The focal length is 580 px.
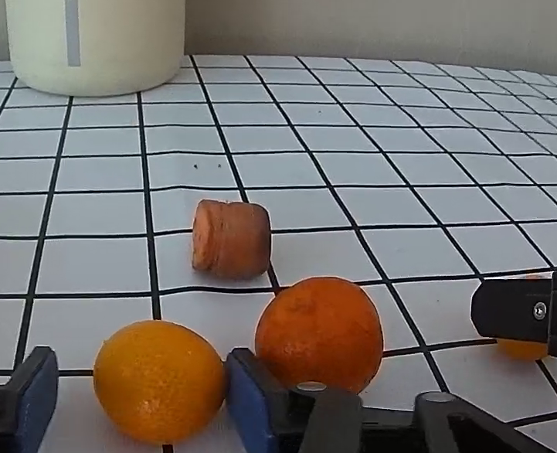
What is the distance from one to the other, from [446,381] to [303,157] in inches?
6.70

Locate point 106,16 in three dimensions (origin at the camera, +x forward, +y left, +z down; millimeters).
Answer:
(343, 106, -136)

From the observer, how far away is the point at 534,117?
444 mm

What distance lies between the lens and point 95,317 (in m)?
0.195

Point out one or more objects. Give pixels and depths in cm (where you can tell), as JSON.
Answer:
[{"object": "darker mandarin", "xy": [319, 333], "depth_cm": 15.8}, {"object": "carrot stub", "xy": [232, 237], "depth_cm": 20.7}, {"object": "small fruit", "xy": [521, 349]}, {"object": "yellow-orange orange", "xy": [159, 379], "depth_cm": 13.3}]

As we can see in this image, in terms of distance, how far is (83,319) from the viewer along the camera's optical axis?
19.3cm

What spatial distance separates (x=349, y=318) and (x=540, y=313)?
0.190 feet

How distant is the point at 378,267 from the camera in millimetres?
243

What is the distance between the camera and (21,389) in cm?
10.1

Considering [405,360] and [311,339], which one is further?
[405,360]

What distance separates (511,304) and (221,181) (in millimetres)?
164

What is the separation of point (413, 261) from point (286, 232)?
0.058m

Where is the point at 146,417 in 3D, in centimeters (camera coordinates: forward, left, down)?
(13.4, 3.1, 4.7)

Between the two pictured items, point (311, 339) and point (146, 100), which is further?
point (146, 100)

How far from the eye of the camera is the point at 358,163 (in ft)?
1.076

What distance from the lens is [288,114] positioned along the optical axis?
380 mm

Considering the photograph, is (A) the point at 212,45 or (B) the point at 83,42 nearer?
(B) the point at 83,42

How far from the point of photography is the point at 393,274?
0.789 feet
